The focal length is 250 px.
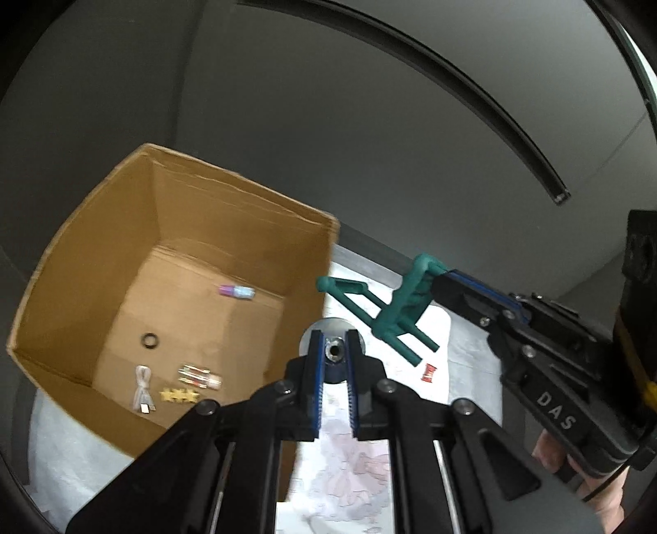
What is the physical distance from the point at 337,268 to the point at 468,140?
36.2 cm

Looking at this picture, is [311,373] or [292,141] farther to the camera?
[292,141]

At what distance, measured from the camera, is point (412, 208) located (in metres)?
0.402

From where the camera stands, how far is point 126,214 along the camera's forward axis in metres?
0.242

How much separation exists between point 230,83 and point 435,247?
0.458 meters

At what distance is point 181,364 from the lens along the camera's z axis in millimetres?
303

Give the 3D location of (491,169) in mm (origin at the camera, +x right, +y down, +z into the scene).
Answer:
(254, -163, 303)

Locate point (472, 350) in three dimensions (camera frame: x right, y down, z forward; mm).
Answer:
(394, 203, 584)

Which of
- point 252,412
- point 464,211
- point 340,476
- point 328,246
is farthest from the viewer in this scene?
point 464,211

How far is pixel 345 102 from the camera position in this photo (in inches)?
10.58

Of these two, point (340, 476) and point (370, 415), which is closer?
point (370, 415)

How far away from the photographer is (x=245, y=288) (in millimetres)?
393

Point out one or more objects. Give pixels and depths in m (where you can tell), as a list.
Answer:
- small red wrapped candy (429, 373): 0.491 m
- ring (150, 341)
- open cardboard box (123, 230): 0.250 m
- white patterned mat (435, 332)
- white cable (143, 389)
- green toy chair (394, 308)

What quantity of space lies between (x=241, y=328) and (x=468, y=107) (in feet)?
1.517

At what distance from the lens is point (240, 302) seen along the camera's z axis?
38.5cm

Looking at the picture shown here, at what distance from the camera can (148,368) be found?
278mm

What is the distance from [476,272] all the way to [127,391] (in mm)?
698

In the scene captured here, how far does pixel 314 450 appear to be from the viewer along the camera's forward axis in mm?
330
